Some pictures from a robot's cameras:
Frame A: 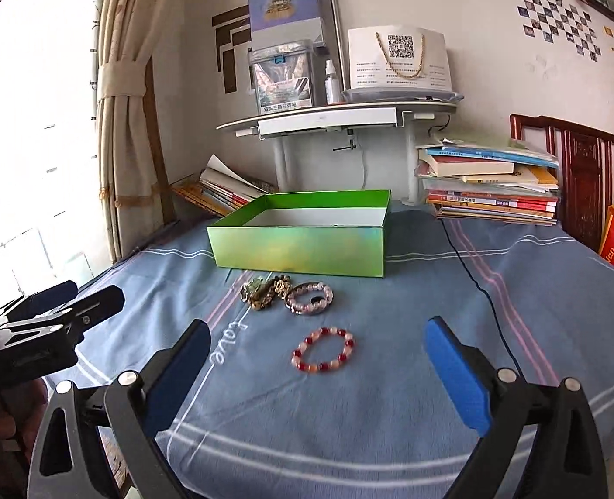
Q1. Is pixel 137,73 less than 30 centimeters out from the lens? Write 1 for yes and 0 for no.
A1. 0

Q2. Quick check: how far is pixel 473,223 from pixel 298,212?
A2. ~36.2 centimeters.

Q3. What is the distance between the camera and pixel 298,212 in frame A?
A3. ~56.5 centimeters.

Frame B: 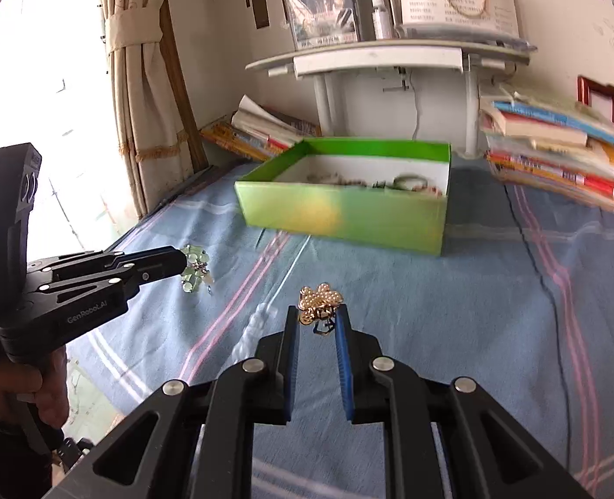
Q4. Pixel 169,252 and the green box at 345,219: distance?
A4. ~19.8 centimeters.

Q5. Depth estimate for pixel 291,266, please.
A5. ~31.2 centimeters.

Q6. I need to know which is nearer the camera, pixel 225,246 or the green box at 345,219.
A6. The green box at 345,219.

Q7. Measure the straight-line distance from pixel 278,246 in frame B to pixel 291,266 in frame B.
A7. ~4.7 centimeters.

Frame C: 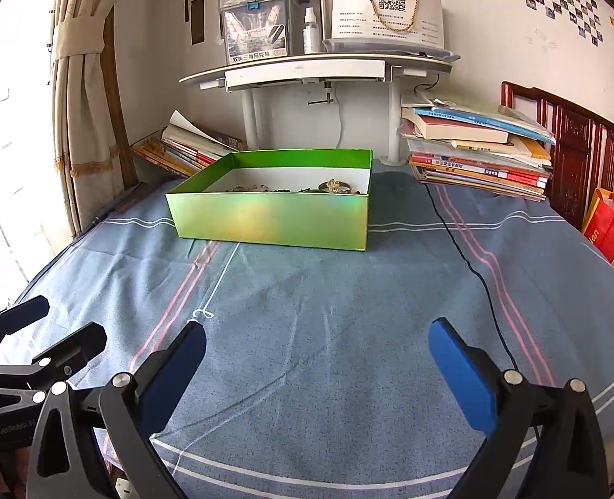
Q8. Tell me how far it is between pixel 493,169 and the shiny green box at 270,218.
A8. ~42.4 centimeters.

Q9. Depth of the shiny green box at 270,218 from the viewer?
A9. ~31.9 centimeters.

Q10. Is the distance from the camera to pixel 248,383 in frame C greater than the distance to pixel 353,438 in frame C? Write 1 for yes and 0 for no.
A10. 1

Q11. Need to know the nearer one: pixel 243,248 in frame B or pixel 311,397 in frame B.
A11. Pixel 311,397 in frame B.

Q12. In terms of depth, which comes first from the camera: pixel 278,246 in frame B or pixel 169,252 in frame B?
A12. Pixel 169,252 in frame B.

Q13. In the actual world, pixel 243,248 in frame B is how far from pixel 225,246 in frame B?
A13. ~3.0 centimeters.

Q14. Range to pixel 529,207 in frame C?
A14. ~36.5 centimeters.

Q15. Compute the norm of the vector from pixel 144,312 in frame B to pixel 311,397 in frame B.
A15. ~23.4 centimeters.

